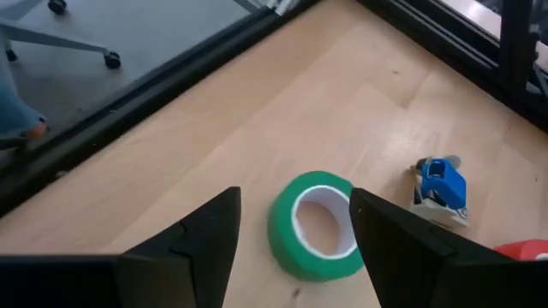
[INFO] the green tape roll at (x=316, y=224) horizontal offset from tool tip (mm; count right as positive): 18
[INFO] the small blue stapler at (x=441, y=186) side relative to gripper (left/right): right
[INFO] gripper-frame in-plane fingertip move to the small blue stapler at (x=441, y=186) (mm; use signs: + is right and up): [96, -25]
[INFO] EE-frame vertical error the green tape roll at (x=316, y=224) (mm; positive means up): -51
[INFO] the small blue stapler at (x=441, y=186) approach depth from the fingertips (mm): 61
